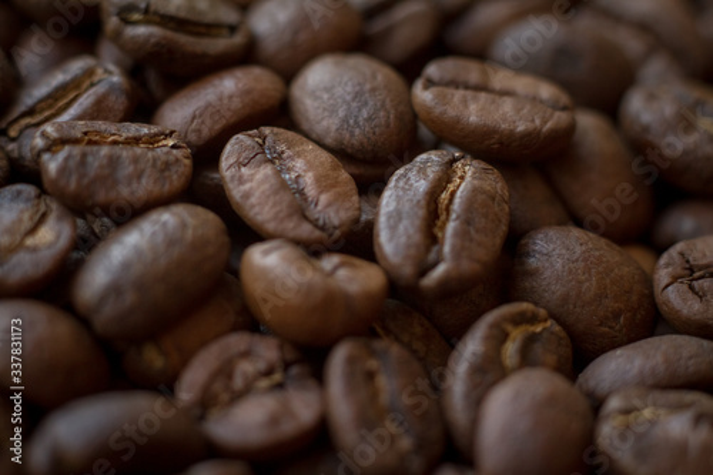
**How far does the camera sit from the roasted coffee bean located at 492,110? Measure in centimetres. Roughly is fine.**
7

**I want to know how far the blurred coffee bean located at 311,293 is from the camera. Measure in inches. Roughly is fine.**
2

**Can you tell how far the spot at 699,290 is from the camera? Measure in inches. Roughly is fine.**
3

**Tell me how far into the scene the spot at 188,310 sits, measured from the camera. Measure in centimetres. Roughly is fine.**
6

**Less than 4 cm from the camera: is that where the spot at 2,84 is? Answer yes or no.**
no

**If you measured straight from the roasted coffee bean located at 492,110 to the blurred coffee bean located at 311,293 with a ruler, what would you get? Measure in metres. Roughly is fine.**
0.02

